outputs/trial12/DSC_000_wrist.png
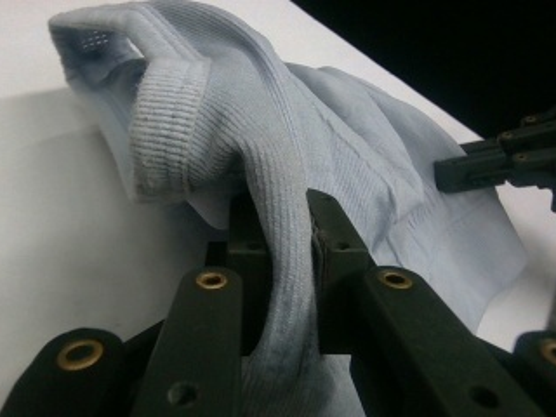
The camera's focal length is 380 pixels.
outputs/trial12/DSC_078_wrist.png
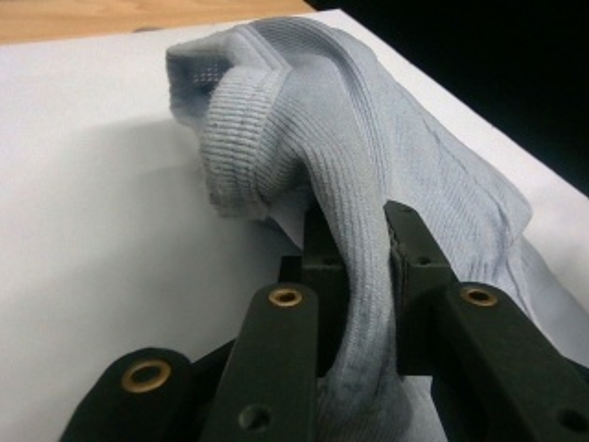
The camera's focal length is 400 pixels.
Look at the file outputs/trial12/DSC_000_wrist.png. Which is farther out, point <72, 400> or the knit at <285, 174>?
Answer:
the knit at <285, 174>
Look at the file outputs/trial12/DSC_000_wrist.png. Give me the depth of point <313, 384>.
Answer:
8.4 cm
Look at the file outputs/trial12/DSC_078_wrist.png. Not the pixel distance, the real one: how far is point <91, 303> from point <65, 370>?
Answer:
3.3 cm
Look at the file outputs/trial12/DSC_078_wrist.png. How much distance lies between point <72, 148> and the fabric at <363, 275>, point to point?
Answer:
23.6 cm
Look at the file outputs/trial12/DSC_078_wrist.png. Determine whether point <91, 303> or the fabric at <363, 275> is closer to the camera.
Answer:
the fabric at <363, 275>
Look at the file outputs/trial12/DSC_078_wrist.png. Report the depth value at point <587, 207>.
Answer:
39.2 cm
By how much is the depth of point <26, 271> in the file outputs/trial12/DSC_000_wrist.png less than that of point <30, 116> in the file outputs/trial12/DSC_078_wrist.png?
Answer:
8.9 cm
